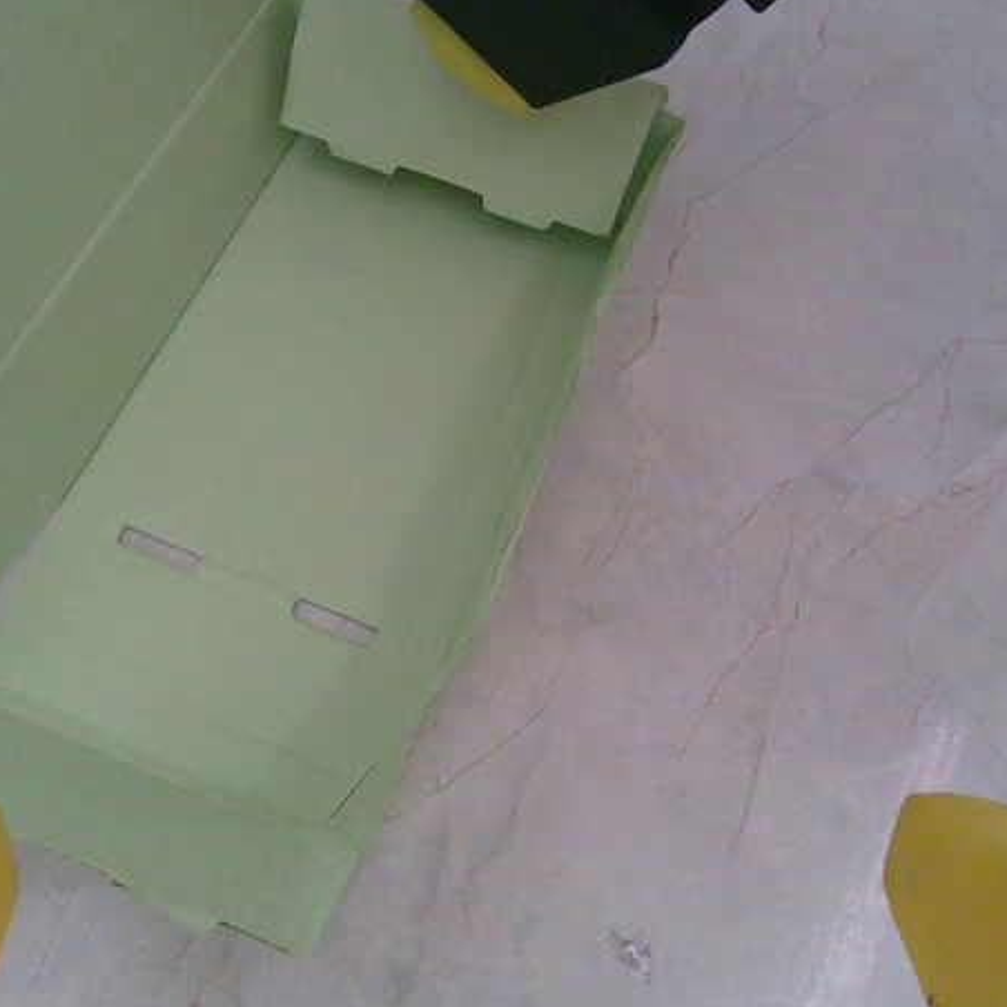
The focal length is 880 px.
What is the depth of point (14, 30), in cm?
16.3
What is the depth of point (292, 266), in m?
0.241
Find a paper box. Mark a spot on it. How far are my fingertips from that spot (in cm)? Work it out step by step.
Where the fingertips would meet: pixel (449, 846), depth ≈ 9.3 cm
Paper box: pixel (279, 395), depth ≈ 22.5 cm
Ahead = object depth − fingertip depth = 22.5 − 9.3 = 13.2 cm
Right of the fingertips ≈ -4.2 cm
Down from the fingertips ≈ -6.6 cm
Distance = √(ahead² + right² + down²) = √(13.2² + (-4.2)² + (-6.6)²) = 15.3 cm
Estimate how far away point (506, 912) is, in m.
0.181
